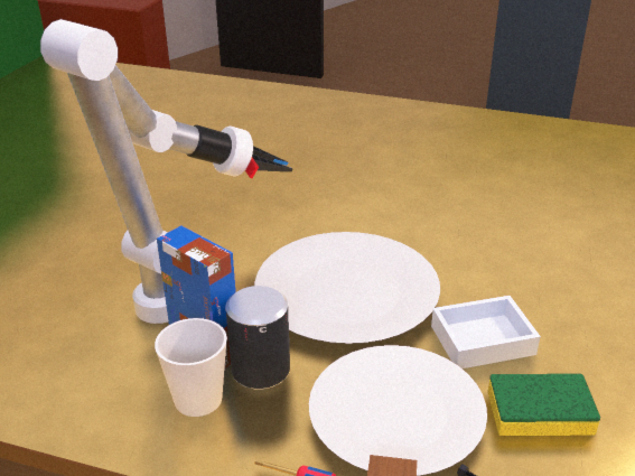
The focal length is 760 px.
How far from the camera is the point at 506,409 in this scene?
2.842 ft

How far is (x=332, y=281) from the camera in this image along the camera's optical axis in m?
1.118

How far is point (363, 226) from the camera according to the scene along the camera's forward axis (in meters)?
1.251

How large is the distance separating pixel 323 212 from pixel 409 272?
0.230m

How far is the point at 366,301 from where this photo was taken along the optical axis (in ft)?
3.533

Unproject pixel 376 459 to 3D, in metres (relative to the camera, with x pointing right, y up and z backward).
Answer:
(0.061, -0.229, -0.783)

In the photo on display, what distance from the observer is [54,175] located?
1405 mm

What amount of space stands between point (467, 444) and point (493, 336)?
20.9 cm

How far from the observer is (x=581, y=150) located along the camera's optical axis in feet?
4.858

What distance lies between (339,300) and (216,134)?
30.4 centimetres

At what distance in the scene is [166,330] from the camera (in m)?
0.893

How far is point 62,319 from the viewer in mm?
1056

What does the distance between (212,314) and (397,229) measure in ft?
1.425

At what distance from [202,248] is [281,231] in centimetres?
34.7

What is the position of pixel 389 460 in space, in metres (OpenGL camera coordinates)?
(0.074, -0.230, -0.781)

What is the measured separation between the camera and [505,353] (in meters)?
0.970

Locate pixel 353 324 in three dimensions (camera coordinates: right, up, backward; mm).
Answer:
(49, -118, -1035)
